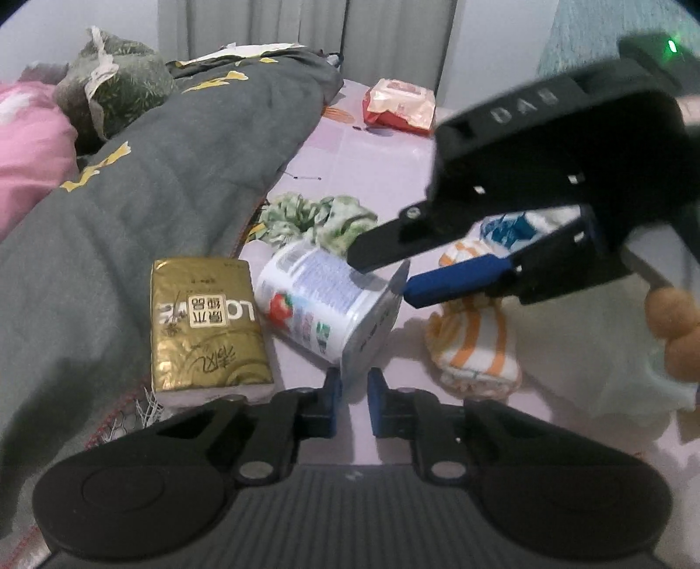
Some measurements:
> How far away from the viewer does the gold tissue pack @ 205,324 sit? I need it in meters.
Approximately 0.136 m.
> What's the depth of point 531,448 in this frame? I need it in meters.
Roughly 0.061 m from the viewpoint.
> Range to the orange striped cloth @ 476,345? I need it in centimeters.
Approximately 15.7 cm.
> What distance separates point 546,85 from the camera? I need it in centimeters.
6.5 cm, roughly.
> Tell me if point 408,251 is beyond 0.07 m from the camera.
yes
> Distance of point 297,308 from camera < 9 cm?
no
